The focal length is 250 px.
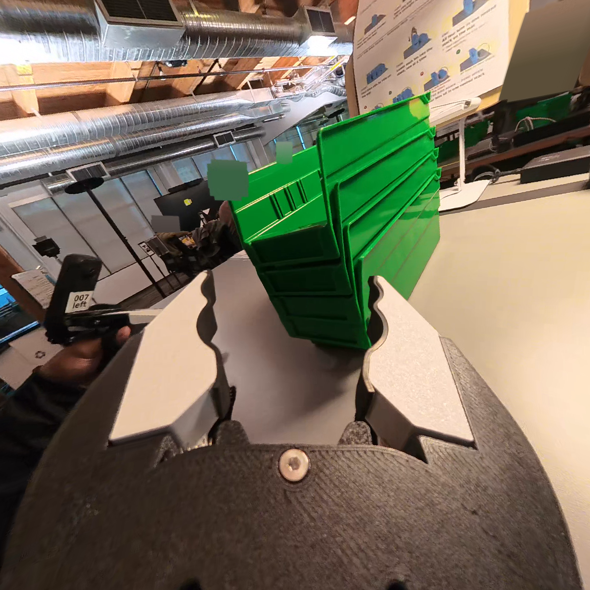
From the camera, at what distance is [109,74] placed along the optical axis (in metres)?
3.635

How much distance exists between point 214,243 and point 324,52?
4035 mm

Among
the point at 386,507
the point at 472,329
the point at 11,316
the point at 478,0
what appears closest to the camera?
the point at 386,507

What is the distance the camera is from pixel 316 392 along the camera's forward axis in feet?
0.732

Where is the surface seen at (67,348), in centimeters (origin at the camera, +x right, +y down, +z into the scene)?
(-29.4, 6.9, 32.1)

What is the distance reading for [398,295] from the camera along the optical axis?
0.112m

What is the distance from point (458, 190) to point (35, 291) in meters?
2.867

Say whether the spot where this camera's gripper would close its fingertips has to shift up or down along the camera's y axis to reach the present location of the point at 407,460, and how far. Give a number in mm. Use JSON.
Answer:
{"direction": "down", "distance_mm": 49}

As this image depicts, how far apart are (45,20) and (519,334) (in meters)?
3.210

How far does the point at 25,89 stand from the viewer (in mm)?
2905

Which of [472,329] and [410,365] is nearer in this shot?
[410,365]

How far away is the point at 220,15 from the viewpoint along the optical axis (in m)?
2.630

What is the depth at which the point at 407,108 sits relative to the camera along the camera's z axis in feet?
0.836

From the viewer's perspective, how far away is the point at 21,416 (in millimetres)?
297

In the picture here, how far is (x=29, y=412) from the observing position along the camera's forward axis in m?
0.302

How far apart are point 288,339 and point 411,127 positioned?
277 mm

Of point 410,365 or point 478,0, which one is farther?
point 478,0

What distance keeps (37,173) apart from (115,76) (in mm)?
2003

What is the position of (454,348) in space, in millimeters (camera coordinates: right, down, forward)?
(55, 18, 85)

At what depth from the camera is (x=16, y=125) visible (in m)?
3.204

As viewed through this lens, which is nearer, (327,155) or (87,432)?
(87,432)

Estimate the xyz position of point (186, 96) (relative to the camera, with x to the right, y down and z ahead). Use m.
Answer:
(-1.995, -3.658, 4.572)

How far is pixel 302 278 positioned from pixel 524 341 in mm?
174

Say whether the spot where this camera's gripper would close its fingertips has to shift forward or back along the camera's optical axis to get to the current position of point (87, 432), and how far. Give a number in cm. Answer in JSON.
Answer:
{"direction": "back", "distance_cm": 9.4}

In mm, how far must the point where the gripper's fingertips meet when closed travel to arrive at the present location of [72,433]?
117

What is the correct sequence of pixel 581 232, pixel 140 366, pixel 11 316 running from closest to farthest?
pixel 140 366 → pixel 581 232 → pixel 11 316

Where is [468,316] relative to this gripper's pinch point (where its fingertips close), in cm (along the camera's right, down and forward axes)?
(16.2, 3.4, 7.6)
